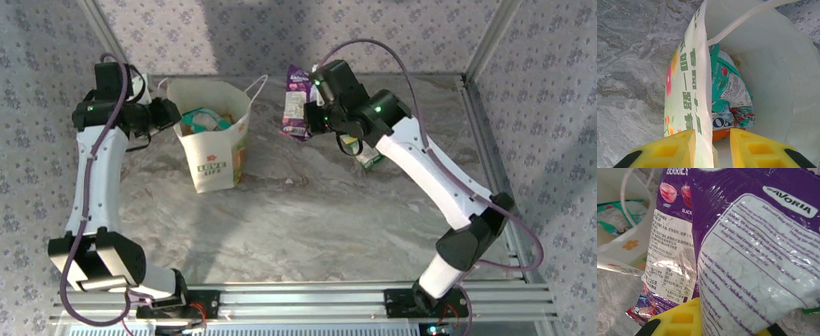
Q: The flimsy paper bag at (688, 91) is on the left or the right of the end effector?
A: left
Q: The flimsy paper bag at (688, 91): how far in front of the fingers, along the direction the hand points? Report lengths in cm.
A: 5.3
